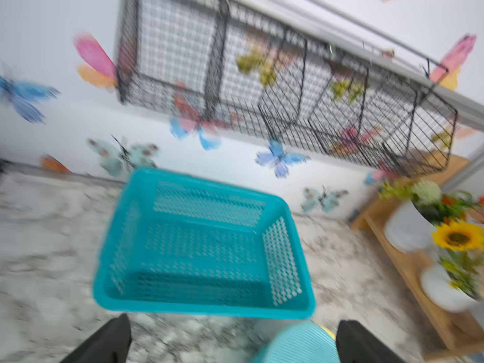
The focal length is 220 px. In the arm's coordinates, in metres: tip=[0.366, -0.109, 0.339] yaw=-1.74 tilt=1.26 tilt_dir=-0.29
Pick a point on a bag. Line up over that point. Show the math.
Bag: pixel (294, 362)
Where the gripper would land: below the picture
Offset right in the picture ≈ 0.174 m
Offset up in the picture ≈ 0.040 m
Picture right, in the arm's axes = (cos(yaw), sin(yaw)) = (cos(-1.74), sin(-1.74)) = (-0.168, -0.986)
Picture up, in the arm's axes = (-sin(yaw), cos(yaw)) = (0.986, -0.168)
Move = offset right * picture right + offset up * picture up = 0.174 * (-0.168, -0.986) + 0.040 * (0.986, -0.168) = (0.010, -0.178) m
New position = tip + move = (0.366, -0.109) + (0.010, -0.178) = (0.376, -0.287) m
Distance to move = sqrt(0.010^2 + (-0.178)^2) = 0.178 m
Lined up before the move (within 0.02 m)? 0.178 >= 0.02, so no
